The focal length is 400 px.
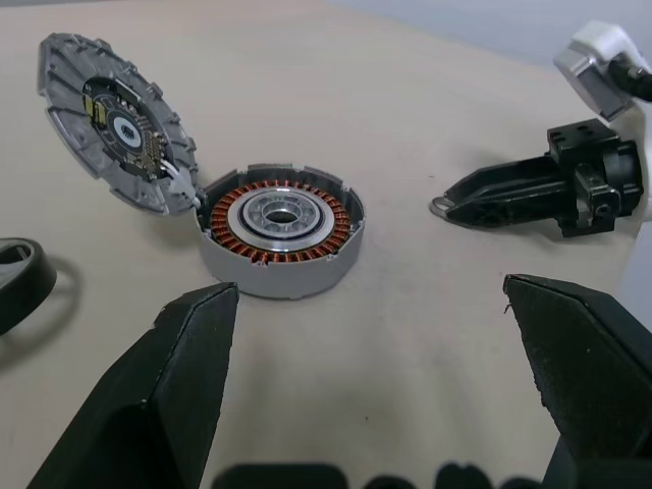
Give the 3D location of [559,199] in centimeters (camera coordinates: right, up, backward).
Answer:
(13.5, 2.8, -23.2)

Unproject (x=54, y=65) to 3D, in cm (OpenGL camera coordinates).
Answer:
(-10.1, 6.7, -14.6)

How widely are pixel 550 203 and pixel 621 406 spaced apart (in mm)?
198

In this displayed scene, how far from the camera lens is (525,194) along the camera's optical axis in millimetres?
237

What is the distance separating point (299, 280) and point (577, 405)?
0.13 meters

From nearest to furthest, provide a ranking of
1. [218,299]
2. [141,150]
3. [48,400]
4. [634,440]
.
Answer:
[634,440] → [218,299] → [48,400] → [141,150]

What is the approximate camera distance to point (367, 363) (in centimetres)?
17.8

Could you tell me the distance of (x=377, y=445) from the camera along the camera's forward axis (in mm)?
151

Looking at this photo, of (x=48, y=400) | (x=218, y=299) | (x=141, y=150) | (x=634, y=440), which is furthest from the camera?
(x=141, y=150)

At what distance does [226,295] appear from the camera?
0.09 m

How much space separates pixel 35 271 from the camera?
0.15 metres

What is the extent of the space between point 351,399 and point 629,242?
0.23 metres

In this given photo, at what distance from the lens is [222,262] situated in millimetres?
191

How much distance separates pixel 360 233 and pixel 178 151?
10.2 centimetres

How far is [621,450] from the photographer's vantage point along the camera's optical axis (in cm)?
6.4

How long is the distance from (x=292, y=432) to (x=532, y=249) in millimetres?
187

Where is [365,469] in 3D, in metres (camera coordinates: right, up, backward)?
(0.014, -0.080, -0.144)

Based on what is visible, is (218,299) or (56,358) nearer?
(218,299)

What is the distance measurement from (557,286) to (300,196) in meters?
0.16

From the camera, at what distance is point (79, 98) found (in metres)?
0.15

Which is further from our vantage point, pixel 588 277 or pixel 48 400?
pixel 588 277

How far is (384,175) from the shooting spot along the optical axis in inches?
11.52

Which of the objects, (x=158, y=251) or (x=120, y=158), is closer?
(x=120, y=158)
